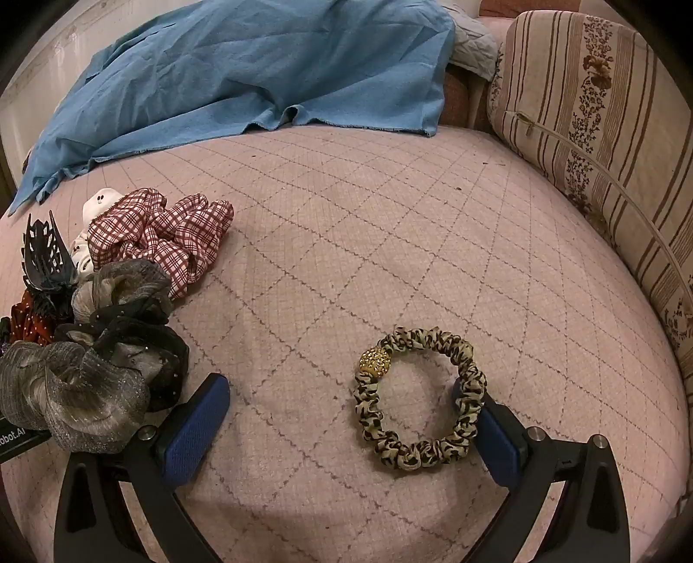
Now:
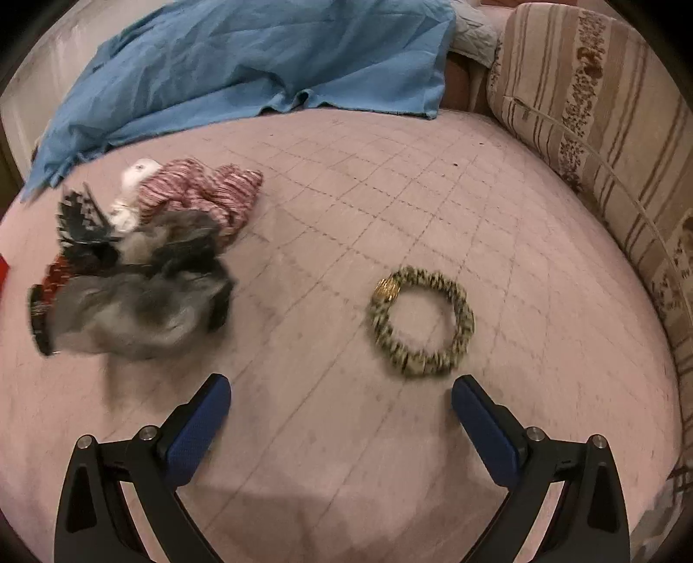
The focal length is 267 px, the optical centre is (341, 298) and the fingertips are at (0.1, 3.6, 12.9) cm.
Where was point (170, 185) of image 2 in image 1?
[124, 224]
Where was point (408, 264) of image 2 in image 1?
[401, 325]
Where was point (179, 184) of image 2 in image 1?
[135, 222]
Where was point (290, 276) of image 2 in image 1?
[258, 342]
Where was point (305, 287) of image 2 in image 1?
[275, 358]
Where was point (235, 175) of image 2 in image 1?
[199, 210]
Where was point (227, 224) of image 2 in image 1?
[187, 270]
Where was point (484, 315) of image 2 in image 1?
[495, 381]
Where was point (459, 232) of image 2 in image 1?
[465, 276]
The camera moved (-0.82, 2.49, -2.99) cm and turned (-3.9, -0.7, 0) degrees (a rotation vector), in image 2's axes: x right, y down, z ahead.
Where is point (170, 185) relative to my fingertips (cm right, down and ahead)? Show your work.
Same point in image 1: (124, 224)
Lens distortion: too large to triangulate
Estimated depth ≈ 13.7 cm
Right of the camera ≈ -11.3 cm
Down from the camera ≈ -7.5 cm
Offset = (right, down, depth) - fingertips = (-11.3, -7.5, 13.7) - (0.1, 3.6, 12.9) = (-11.4, -11.1, 0.8) cm
Between the fingers? no
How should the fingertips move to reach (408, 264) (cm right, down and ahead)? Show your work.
Same point in image 1: (401, 325)
Lens distortion: small
Without the rotation = (401, 325) rotated by (3.9, 0.7, 0) degrees = (404, 307)
Parallax in y = 307 - 264 = 43 px
Pixels from centre = 307 - 298 = 9 px
Depth = (focal length * move down - pixels from centre * move ahead) / parallax = (267 * 2.49 - 9 * (-2.99)) / 43 = (664.83 - (-26.91)) / 43 = 691.74 / 43 = 16.1 cm
Right of the camera = (x - centre x) * depth / focal length = (408 - 341) * 16.1 / 267 = 4.0 cm
Down from the camera = (y - centre y) * depth / focal length = (264 - 298) * 16.1 / 267 = -2.1 cm
Offset = (right, down, depth) - fingertips = (4.0, -2.1, 16.1) - (0.1, 3.6, 12.9) = (3.9, -5.7, 3.2) cm
Between the fingers? no
